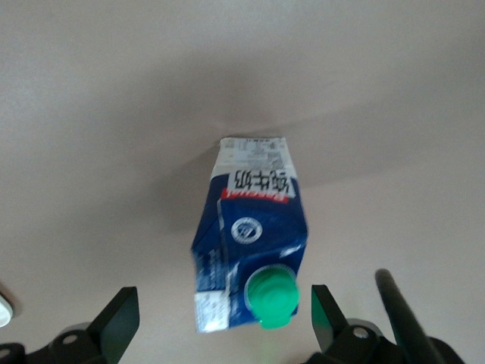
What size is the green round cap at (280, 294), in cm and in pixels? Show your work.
Actual size ≈ 3.0 cm
Endpoints: (250, 305), (298, 289)
Size in the image = sqrt((298 - 250)^2 + (305 - 289)^2) = 51 px
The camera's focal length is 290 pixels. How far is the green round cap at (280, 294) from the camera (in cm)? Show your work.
Depth = focal length * actual size / size in the image = 290 * 3.0 / 51 = 17.1 cm
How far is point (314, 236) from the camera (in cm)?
41.1
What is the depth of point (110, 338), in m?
0.118
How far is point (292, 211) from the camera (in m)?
0.200
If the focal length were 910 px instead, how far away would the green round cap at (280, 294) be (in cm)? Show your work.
Depth = focal length * actual size / size in the image = 910 * 3.0 / 51 = 53.5 cm
